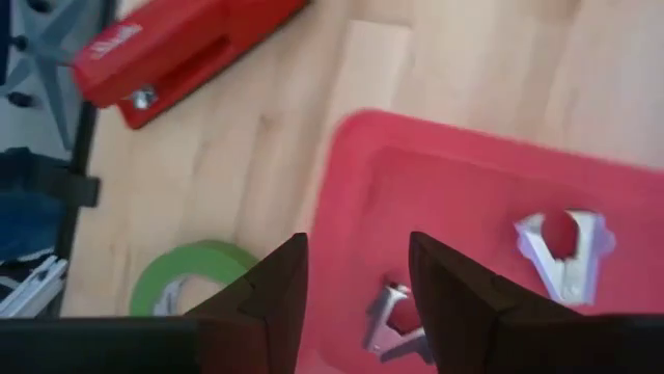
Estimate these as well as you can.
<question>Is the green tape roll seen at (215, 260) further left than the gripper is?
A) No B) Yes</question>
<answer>B</answer>
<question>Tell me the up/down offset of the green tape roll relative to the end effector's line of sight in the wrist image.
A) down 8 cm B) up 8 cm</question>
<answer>A</answer>
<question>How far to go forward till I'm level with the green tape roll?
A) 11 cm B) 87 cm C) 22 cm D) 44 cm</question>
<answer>A</answer>
